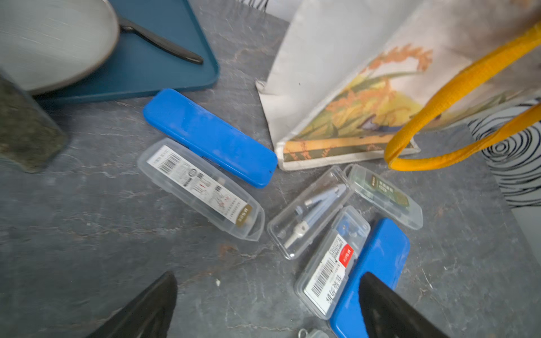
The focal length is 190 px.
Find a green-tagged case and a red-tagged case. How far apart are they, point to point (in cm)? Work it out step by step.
Green-tagged case: at (383, 196), depth ≈ 27.9 cm
Red-tagged case: at (331, 264), depth ≈ 21.1 cm
Difference across the image ≈ 11.6 cm
Depth difference = 27.9 - 21.1 = 6.8 cm
Distance = sqrt(difference across the image^2 + depth difference^2) = sqrt(11.6^2 + 6.8^2) = 13.4 cm
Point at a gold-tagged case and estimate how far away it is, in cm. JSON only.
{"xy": [201, 190], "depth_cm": 19.3}
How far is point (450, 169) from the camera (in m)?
0.404
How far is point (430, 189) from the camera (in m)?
0.354
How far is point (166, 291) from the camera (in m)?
0.085
